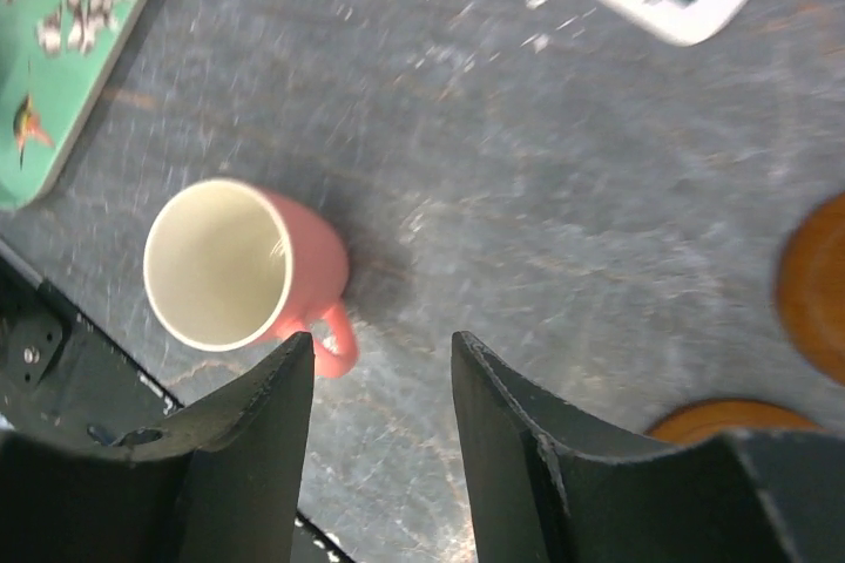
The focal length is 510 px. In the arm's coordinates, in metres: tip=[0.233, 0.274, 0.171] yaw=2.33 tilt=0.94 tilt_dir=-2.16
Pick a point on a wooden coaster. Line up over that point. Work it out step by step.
Wooden coaster: pixel (833, 263)
Going straight down, the gripper lands at: (465, 317)
Offset right in the image ≈ 0.182 m
Offset up in the image ≈ 0.029 m
Image right, in the arm's axes = (cos(yaw), sin(yaw)) = (cos(2.33), sin(2.33)) = (-0.688, 0.725)
Image up, in the arm's axes = (-sin(yaw), cos(yaw)) = (-0.725, -0.688)
Move = offset right * image right + offset up * image up = 0.182 * (-0.688, 0.725) + 0.029 * (-0.725, -0.688) = (-0.146, 0.112) m
Goal = tip + move = (0.233, 0.274) + (-0.146, 0.112) = (0.087, 0.386) m
Distance to move = sqrt((-0.146)^2 + 0.112^2) = 0.184 m
Already lined up (within 0.02 m)? 0.184 >= 0.02, so no
